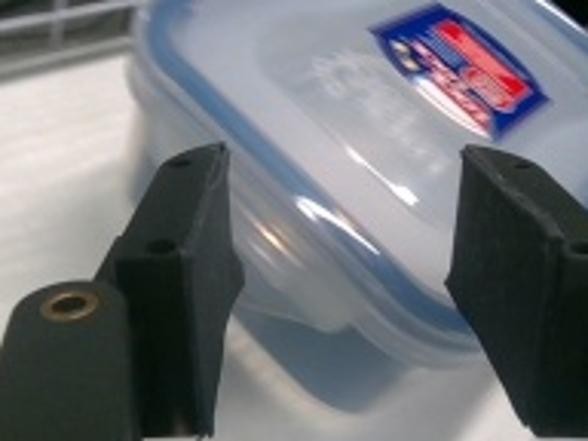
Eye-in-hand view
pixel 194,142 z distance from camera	13 centimetres
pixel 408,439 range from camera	14 centimetres
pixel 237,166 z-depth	12 centimetres
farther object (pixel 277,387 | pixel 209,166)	Pixel 277,387
